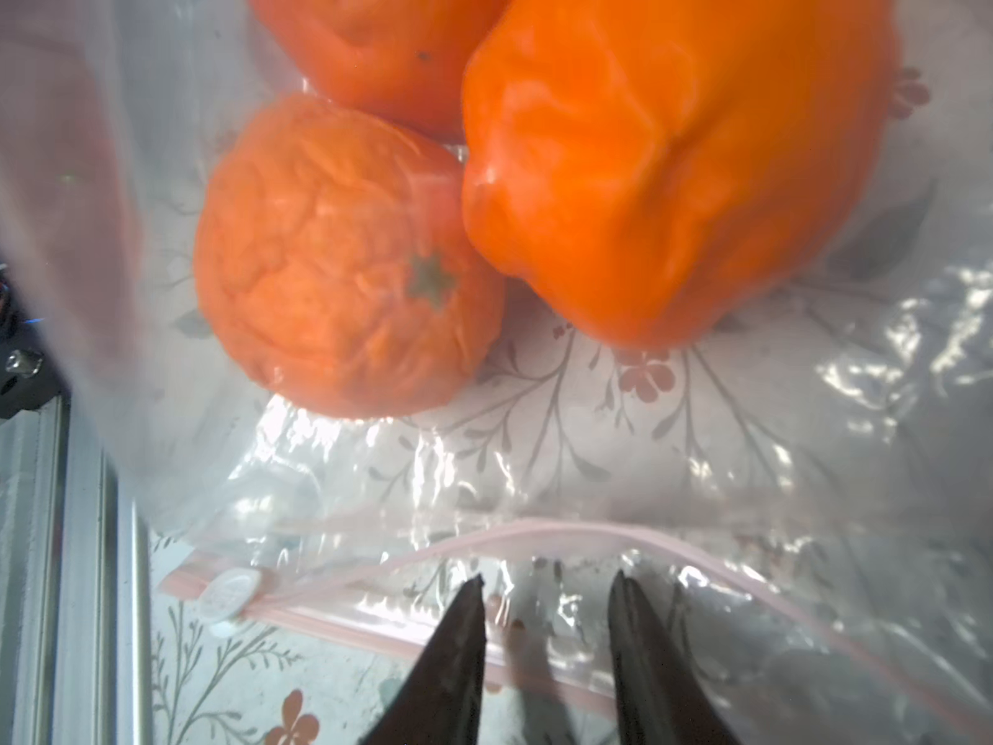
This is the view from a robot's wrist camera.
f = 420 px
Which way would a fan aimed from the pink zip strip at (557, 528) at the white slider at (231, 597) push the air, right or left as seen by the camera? left
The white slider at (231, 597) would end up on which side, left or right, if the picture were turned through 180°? right
